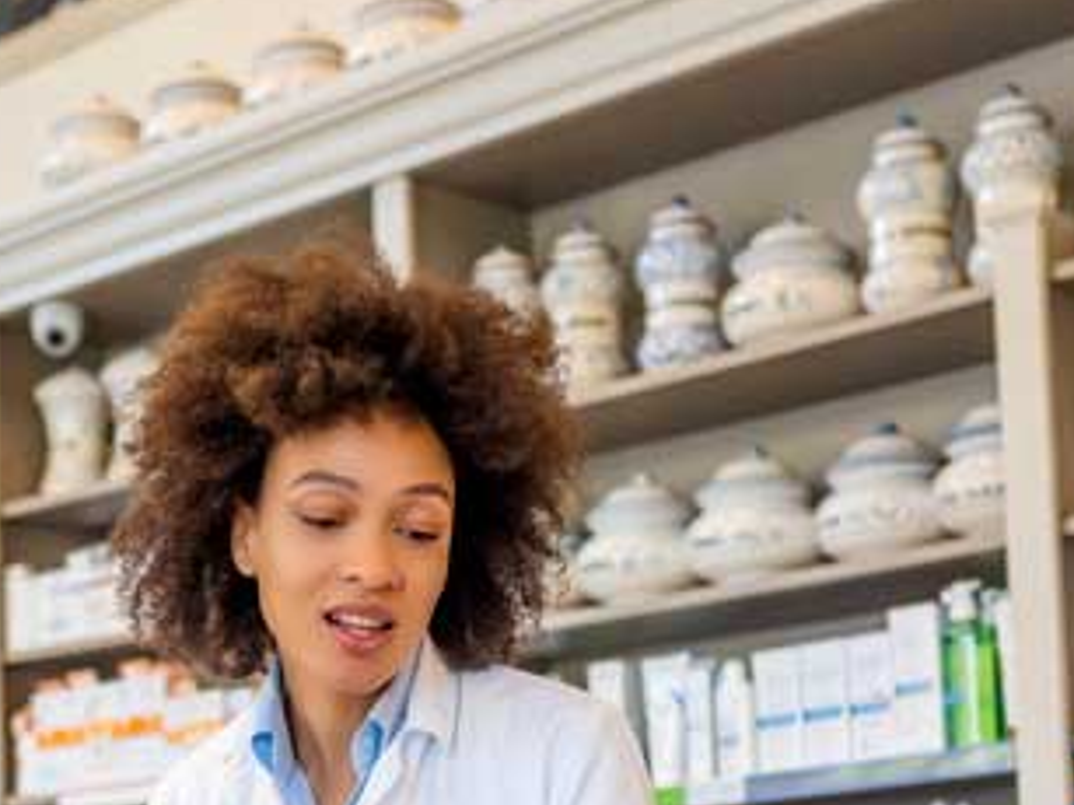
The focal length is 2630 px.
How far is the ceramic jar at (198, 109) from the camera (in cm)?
504.7
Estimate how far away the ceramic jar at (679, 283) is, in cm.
436.3
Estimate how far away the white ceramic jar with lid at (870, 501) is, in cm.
405.5
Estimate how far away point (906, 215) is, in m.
4.066
